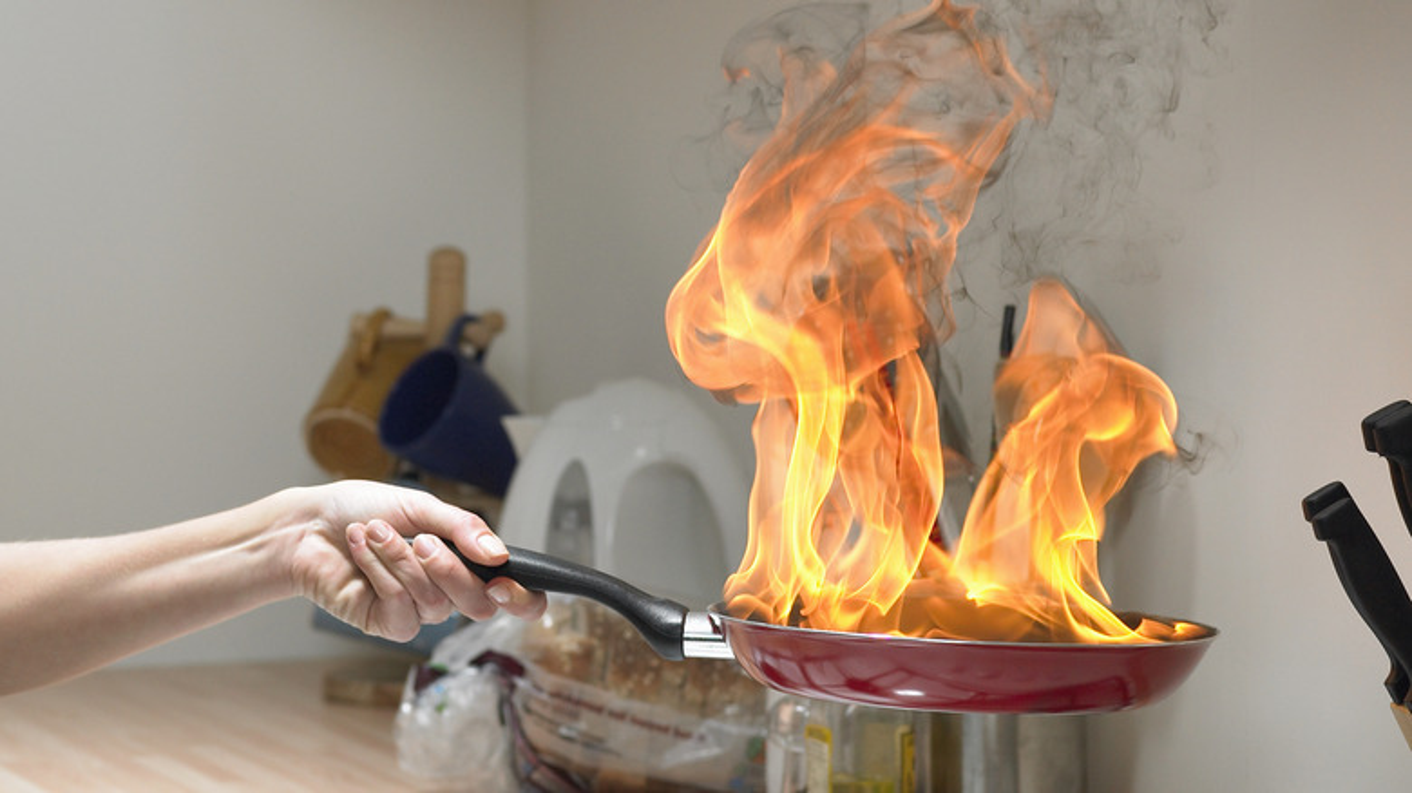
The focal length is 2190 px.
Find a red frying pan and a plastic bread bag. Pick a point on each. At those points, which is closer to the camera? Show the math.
Red frying pan: at (880, 656), depth ≈ 101.2 cm
Plastic bread bag: at (458, 712), depth ≈ 162.4 cm
Compare the depths: 101.2 < 162.4
Closer: red frying pan
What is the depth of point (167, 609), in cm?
127.1
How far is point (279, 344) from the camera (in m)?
2.330
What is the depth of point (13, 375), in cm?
219.1
